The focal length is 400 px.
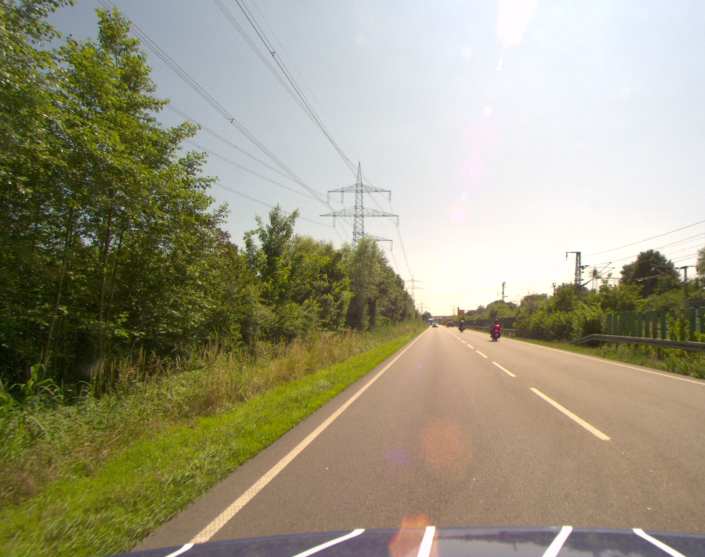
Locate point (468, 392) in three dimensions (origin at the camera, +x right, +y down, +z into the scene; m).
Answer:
(2.68, 2.62, 8.79)

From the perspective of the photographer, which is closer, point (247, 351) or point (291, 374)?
point (291, 374)

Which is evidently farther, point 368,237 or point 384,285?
point 384,285

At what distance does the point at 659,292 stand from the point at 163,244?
247 feet

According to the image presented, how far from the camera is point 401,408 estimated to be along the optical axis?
763cm

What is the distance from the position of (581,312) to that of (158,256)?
2782 cm

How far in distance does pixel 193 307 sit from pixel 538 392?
9344 mm

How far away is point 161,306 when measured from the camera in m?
11.6

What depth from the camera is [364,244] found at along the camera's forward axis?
3268 centimetres

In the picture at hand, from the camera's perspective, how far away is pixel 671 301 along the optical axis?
5162 centimetres

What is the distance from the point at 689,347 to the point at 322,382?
12489 mm

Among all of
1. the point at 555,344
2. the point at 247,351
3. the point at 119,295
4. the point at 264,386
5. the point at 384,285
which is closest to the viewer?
the point at 264,386

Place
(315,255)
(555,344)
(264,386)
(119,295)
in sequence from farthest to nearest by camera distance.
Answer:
(315,255) > (555,344) > (119,295) > (264,386)

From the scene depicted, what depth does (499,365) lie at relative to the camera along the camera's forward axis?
44.8 ft

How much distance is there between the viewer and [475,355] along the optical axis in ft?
59.4

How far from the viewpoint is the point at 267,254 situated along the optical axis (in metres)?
21.6

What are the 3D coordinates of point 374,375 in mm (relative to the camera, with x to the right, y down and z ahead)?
(771, 3115, 12850)

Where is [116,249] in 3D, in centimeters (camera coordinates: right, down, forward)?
(-610, -67, 1244)

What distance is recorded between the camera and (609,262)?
4256 centimetres

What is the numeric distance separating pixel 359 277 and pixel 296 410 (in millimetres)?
24743

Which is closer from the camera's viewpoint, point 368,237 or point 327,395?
point 327,395

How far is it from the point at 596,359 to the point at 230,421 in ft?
45.6

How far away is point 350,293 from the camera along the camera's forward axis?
2915 centimetres
